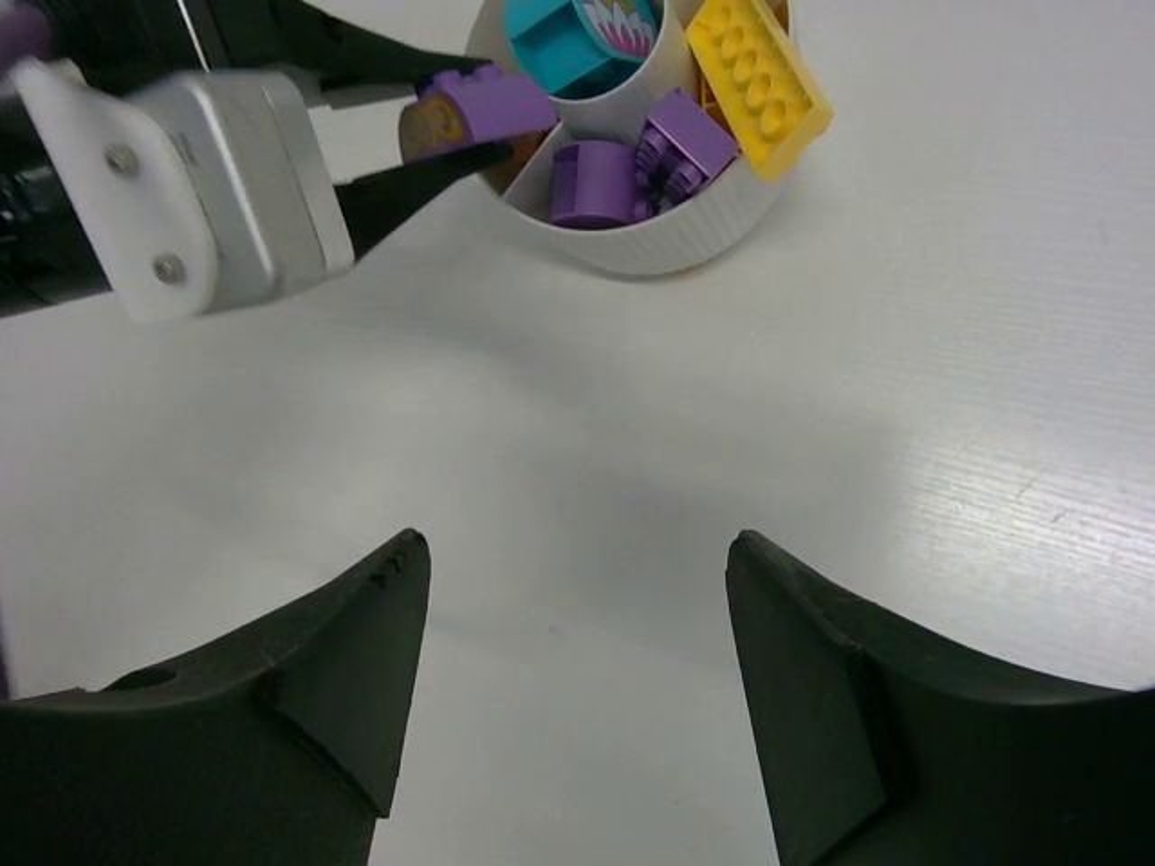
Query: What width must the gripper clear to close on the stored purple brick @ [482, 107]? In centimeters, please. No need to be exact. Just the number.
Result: 2
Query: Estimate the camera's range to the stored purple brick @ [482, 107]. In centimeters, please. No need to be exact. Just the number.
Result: 22
